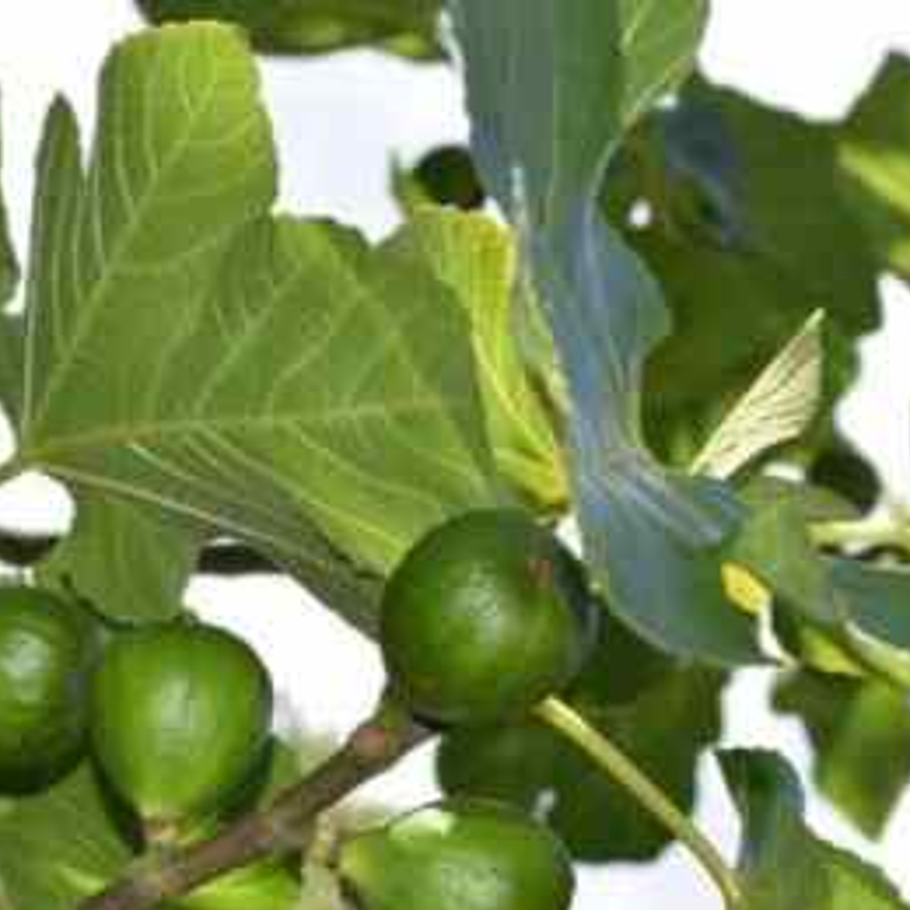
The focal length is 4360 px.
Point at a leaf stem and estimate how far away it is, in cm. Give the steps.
Position in the image: (642, 792)
Edge pixels: (544, 701), (740, 890)
Size in pixels = √((740 − 544)² + (890 − 701)²) = 272 px
True size ≈ 4.8 cm
Distance from the camera = focal length × true size ÷ size in pixels = 4360 × 4.8 ÷ 272 = 76.9 cm
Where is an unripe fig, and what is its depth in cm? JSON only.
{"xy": [463, 894], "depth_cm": 77.7}
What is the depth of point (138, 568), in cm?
81.7
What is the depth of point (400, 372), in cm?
73.2
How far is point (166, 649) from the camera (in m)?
0.80
